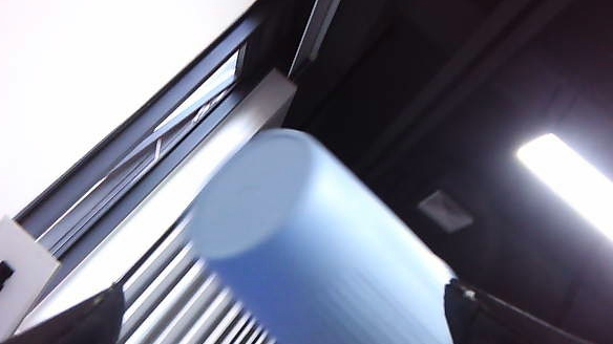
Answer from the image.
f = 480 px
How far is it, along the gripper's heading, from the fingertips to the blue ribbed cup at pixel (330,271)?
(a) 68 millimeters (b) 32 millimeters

(b)

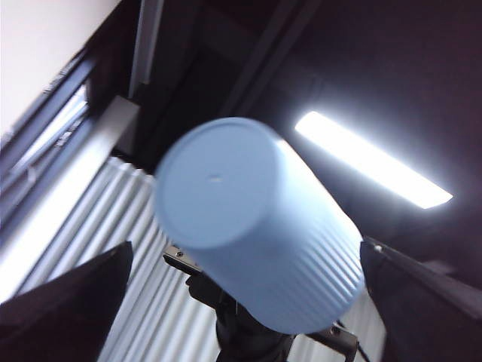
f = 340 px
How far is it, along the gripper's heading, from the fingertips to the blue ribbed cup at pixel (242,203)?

18 millimeters

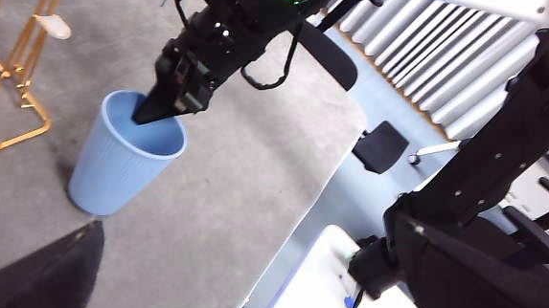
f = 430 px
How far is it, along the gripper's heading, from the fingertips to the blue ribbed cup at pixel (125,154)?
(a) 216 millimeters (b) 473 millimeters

(a)

